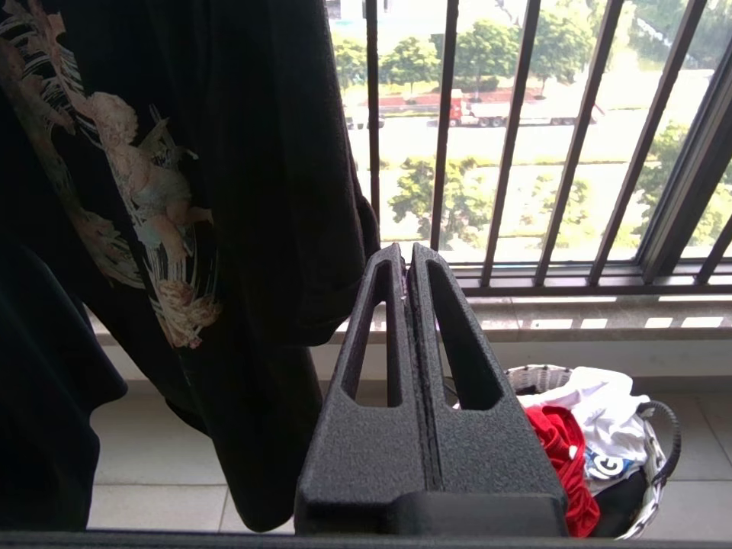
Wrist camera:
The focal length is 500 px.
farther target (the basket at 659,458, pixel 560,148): Pixel 560,148
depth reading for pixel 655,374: 1.262 meters
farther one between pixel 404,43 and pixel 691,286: Pixel 691,286
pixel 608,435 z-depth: 0.861 meters
